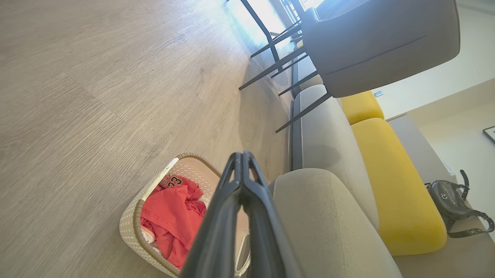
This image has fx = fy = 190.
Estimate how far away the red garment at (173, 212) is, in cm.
44.5
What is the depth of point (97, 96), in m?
0.488
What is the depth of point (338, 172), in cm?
95.1
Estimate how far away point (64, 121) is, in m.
0.405
